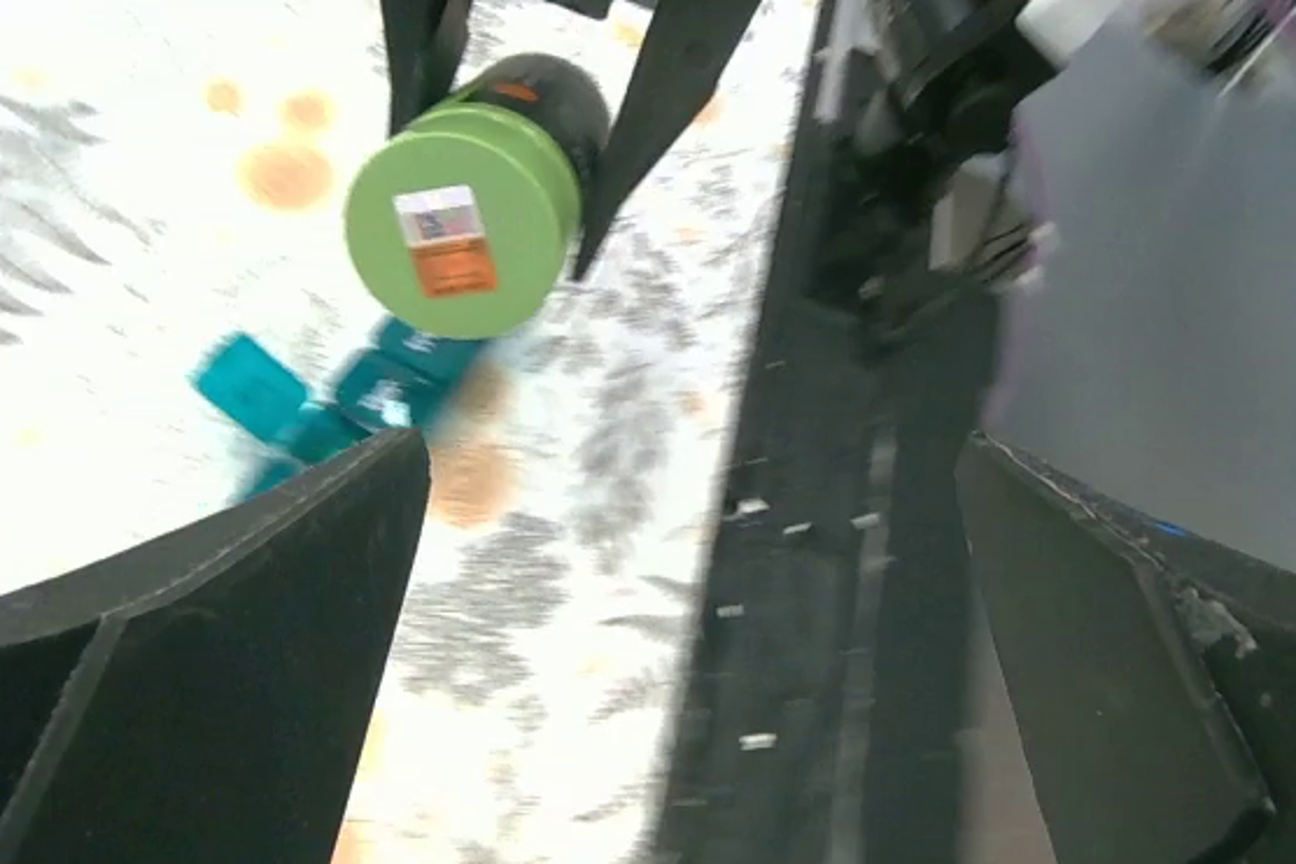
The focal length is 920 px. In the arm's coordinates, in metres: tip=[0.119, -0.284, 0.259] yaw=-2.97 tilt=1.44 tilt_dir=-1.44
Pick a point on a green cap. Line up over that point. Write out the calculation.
Green cap: pixel (465, 213)
Where the gripper would land: (513, 713)
Error right in the picture ≈ -0.043 m
Error up in the picture ≈ 0.067 m
Picture right, in the arm's axes = (cos(yaw), sin(yaw)) = (cos(-2.97), sin(-2.97)) = (-0.985, -0.171)
Picture up, in the arm's axes = (-sin(yaw), cos(yaw)) = (0.171, -0.985)
Move = error right * picture right + error up * picture up = -0.043 * (-0.985, -0.171) + 0.067 * (0.171, -0.985) = (0.054, -0.059) m
New position = tip + move = (0.119, -0.284) + (0.054, -0.059) = (0.173, -0.343) m
Distance to move = sqrt(0.054^2 + (-0.059)^2) = 0.080 m
Lined up before the move (within 0.02 m)? 0.080 >= 0.02, so no
